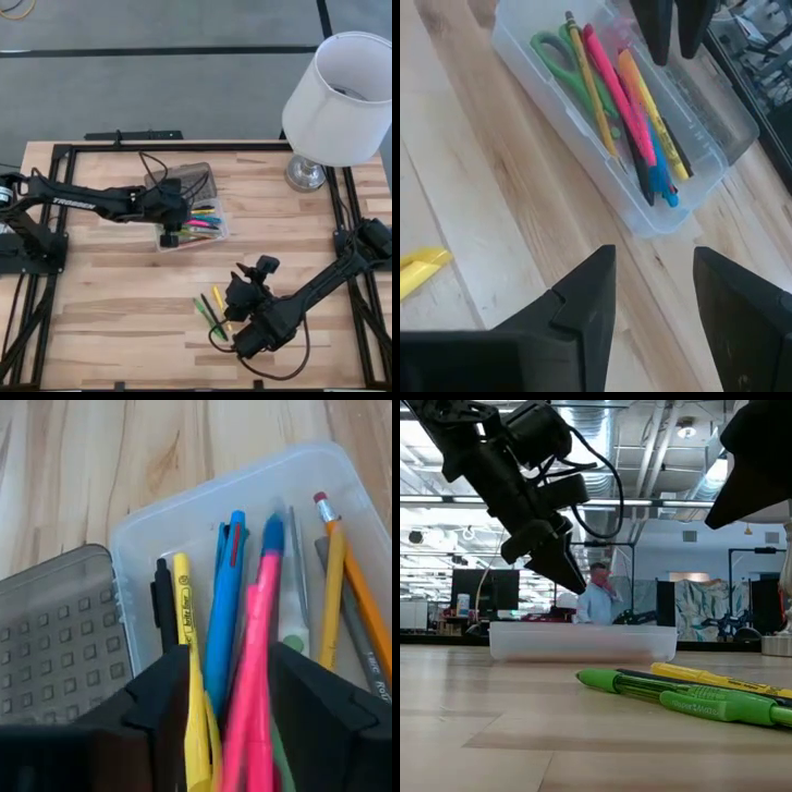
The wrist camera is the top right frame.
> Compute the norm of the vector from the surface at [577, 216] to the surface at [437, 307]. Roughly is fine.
11 cm or so.
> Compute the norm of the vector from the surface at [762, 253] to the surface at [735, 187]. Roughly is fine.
8 cm or so.
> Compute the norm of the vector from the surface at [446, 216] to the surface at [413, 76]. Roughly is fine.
10 cm or so.
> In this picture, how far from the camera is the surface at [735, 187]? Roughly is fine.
Around 41 cm.
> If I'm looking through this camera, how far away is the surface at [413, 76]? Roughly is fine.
The camera is 24 cm from the surface at [413, 76].
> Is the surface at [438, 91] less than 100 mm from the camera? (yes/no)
No
